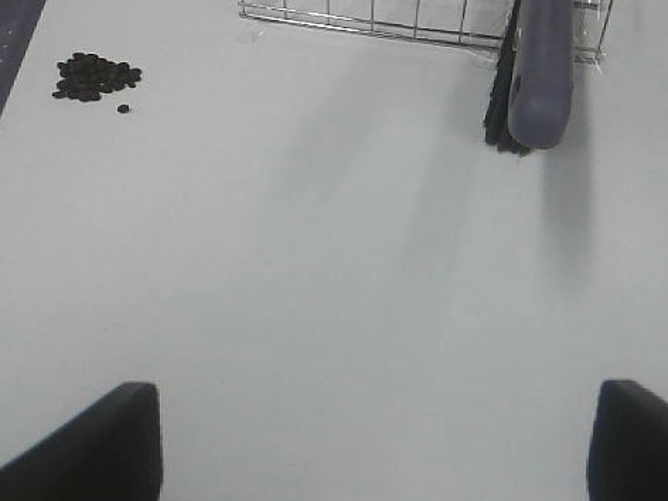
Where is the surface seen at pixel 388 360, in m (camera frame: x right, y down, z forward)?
(0.030, 0.060, 0.384)

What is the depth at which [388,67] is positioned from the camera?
54.4cm

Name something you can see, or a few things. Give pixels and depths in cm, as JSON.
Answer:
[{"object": "brush", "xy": [542, 45], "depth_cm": 33.5}]

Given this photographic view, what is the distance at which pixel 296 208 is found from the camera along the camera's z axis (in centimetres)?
45.4

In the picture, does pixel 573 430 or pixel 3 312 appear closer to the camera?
pixel 573 430

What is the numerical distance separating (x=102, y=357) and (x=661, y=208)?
0.35 m

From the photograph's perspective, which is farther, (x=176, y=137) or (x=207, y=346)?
(x=176, y=137)

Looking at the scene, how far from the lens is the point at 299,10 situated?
58.9 centimetres

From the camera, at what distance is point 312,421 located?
0.36 metres

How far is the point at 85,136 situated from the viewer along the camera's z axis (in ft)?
1.64

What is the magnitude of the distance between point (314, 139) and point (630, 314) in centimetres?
23.6

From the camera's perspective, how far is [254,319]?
40.3cm

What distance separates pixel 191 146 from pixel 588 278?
0.900 ft

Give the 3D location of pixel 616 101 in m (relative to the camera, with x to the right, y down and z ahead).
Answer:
(0.209, -0.110, 0.514)

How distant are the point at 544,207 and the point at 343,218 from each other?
130 mm

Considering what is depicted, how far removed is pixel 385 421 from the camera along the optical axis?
14.27 inches

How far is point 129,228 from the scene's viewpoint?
17.58 inches

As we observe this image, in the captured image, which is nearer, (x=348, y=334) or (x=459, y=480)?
(x=459, y=480)
